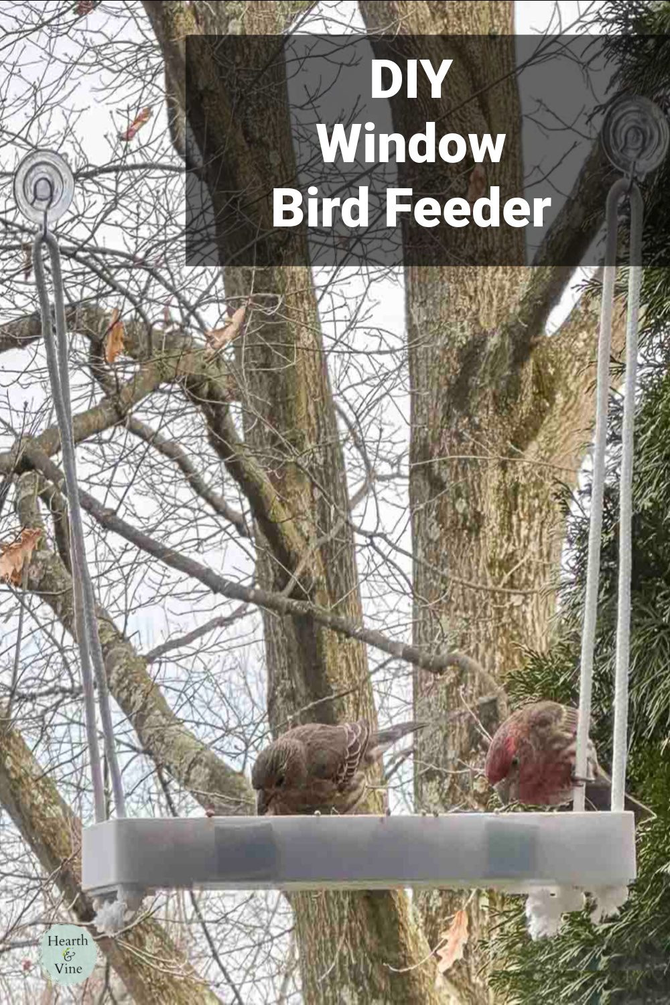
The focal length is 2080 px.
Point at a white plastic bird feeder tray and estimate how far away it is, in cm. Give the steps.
Pixel: (360, 852)
Edge pixels: (82, 856), (633, 848)
Size in pixels = √((633 - 82)² + (856 - 848)²) = 551 px
Actual size ≈ 34.3 cm
Depth = focal length · actual size / size in pixels = 2080 · 34.3 / 551 = 129.5 cm
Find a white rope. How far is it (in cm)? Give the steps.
Pixel: (597, 494)
Edge pixels: (577, 811), (623, 178)
Size in pixels = √((623 - 577)² + (811 - 178)²) = 635 px
Actual size ≈ 44.1 cm
Depth = focal length · actual size / size in pixels = 2080 · 44.1 / 635 = 144.5 cm
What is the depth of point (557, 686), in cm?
183.4
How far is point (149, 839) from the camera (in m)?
1.276
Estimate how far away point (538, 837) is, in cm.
131.6
